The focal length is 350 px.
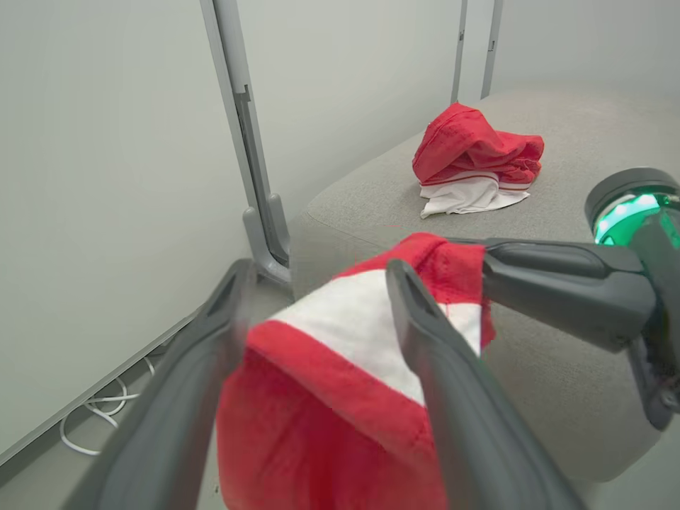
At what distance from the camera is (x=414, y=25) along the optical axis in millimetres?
1070

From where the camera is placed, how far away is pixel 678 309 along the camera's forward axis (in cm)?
10.6

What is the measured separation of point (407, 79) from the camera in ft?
3.77

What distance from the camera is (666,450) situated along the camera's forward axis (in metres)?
0.54

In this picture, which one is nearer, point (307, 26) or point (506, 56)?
point (307, 26)

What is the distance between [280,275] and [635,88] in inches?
49.27

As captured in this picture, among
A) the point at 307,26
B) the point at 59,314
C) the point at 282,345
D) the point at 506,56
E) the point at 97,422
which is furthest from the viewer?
the point at 506,56

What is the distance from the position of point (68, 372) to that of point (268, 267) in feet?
1.50

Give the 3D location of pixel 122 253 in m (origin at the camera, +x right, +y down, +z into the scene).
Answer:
(-0.386, -0.003, 0.600)

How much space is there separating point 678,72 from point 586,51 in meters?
0.27

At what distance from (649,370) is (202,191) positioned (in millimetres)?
711

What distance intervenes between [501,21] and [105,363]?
1.62 m

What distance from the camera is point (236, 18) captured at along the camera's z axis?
61.8 centimetres

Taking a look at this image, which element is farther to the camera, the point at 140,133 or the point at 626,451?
the point at 140,133

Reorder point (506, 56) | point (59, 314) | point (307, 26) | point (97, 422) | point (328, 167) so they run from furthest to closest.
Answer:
point (506, 56)
point (328, 167)
point (307, 26)
point (97, 422)
point (59, 314)

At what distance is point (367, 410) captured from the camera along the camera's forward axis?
11.3cm

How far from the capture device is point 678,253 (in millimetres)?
116

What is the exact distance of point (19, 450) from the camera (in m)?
0.56

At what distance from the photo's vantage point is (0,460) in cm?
53.8

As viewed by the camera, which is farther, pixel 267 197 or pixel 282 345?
pixel 267 197

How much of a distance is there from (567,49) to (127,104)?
53.57 inches

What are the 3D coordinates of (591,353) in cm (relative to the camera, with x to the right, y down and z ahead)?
(25.0, 9.8, 34.5)

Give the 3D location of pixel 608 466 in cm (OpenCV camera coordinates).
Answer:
(30.6, 24.2, 39.2)
